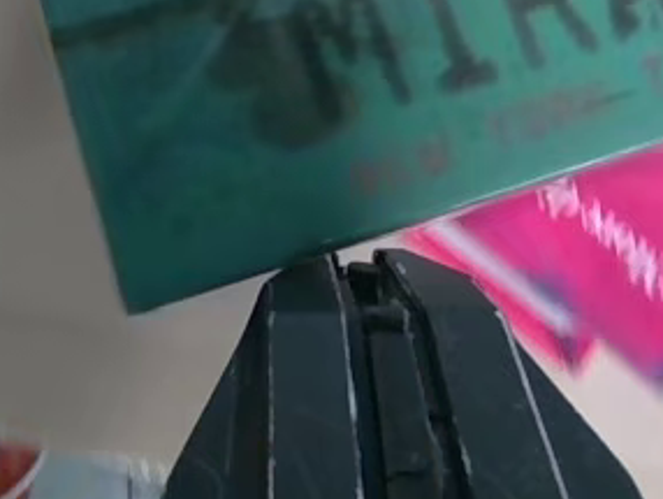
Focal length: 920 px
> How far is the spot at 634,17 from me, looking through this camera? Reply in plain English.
The camera's distance to the spot at 634,17 comes out to 9.9 centimeters.
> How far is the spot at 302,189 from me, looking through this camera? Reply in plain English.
The camera's distance to the spot at 302,189 comes out to 9.4 centimeters.
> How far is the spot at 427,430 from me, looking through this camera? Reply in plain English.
The camera's distance to the spot at 427,430 comes out to 6.8 centimeters.
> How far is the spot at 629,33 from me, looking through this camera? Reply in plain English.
The camera's distance to the spot at 629,33 comes out to 9.9 centimeters.
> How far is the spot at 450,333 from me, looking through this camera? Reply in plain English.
The camera's distance to the spot at 450,333 comes out to 7.5 centimeters.
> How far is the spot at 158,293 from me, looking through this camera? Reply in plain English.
The camera's distance to the spot at 158,293 comes out to 9.3 centimeters.
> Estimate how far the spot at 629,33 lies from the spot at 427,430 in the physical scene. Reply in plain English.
The actual distance between the spot at 427,430 and the spot at 629,33 is close to 5.4 centimeters.
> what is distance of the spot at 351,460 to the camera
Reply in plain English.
Measured from the camera, the spot at 351,460 is 6.4 centimeters away.
